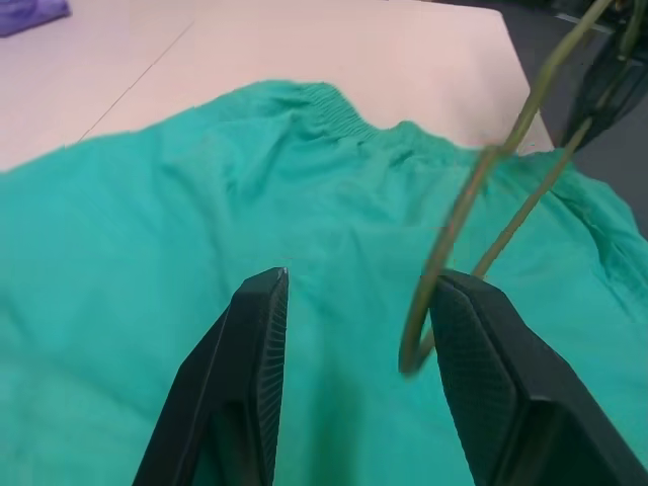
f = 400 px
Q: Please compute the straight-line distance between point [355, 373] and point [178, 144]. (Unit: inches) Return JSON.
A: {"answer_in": 7.7}
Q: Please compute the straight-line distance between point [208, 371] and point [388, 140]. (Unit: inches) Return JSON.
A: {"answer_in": 10.5}
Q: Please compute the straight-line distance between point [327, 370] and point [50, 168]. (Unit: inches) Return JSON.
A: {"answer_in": 8.4}
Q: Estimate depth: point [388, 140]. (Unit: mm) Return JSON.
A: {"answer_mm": 303}
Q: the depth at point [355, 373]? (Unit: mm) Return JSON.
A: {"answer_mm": 179}
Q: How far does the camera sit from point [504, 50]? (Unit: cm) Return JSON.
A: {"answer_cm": 46.3}
